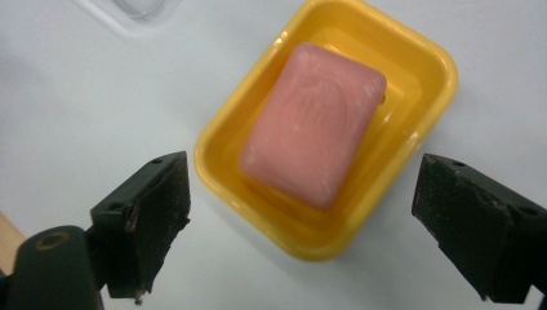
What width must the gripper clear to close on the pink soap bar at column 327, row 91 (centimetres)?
Something like 5.0 centimetres.
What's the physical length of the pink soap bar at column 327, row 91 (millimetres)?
Estimated 74 millimetres.
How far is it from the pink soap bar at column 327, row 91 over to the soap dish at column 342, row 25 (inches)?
The distance is about 2.0 inches.
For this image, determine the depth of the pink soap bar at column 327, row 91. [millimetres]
Roughly 140 millimetres from the viewpoint.
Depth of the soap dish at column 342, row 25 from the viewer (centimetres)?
Estimated at 16.3 centimetres.
